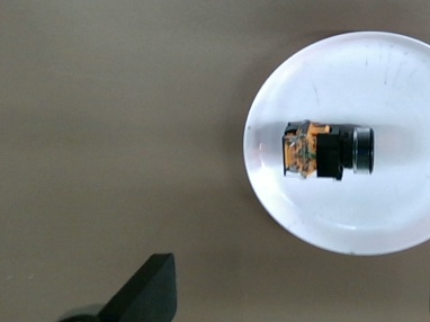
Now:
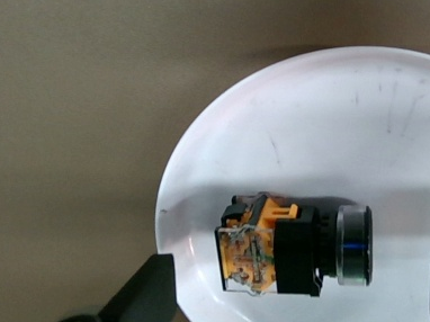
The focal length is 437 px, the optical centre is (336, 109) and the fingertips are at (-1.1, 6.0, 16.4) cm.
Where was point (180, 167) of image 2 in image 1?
[259, 103]
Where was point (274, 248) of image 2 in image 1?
[316, 149]
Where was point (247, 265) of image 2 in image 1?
[299, 159]
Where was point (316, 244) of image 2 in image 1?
[341, 148]
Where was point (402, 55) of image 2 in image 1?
[394, 37]
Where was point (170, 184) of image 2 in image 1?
[254, 111]
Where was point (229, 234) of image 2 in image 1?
[290, 140]
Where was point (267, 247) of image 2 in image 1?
[312, 148]
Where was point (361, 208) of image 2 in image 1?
[368, 129]
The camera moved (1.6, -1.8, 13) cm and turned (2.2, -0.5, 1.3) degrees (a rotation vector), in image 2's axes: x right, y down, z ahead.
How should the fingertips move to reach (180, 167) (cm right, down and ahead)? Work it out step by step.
In image 1: (259, 103)
Lens distortion: small
With the camera's turn undone = (259, 103) rotated by (-2.2, 0.5, -1.3) degrees = (263, 121)
Shift in x = 263 - 180 = 83 px
Pixels from centre = 263 - 336 = -73 px
Depth = (focal length * move right - pixels from centre * move ahead) / shift = (437 * 1.6 - (-73) * 13) / 83 = (699.2 - (-949)) / 83 = 1648.2 / 83 = 19.9 cm
Right of the camera = (x - centre x) * depth / focal length = (180 - 336) * 19.9 / 437 = -7.1 cm
Down from the camera = (y - centre y) * depth / focal length = (167 - 109) * 19.9 / 437 = 2.6 cm
From the fingertips = (right, down, depth) - fingertips = (-7.1, 2.6, 19.9) - (-1.1, 6.0, 16.4) = (-6.0, -3.4, 3.5) cm
Between the fingers? no
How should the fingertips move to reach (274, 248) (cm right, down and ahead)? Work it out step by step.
In image 1: (316, 149)
Lens distortion: small
With the camera's turn undone = (316, 149) rotated by (-2.2, 0.5, -1.3) degrees = (321, 166)
Shift in y = 166 - 248 = -82 px
Pixels from centre = 166 - 109 = 57 px
Depth = (focal length * move down - pixels from centre * move ahead) / shift = (437 * (-1.8) - 57 * 13) / (-82) = (-786.6 - 741) / (-82) = -1527.6 / (-82) = 18.6 cm
Right of the camera = (x - centre x) * depth / focal length = (274 - 336) * 18.6 / 437 = -2.6 cm
Down from the camera = (y - centre y) * depth / focal length = (248 - 109) * 18.6 / 437 = 5.9 cm
From the fingertips = (right, down, depth) - fingertips = (-2.6, 5.9, 18.6) - (-1.1, 6.0, 16.4) = (-1.5, -0.1, 2.2) cm
Between the fingers? no
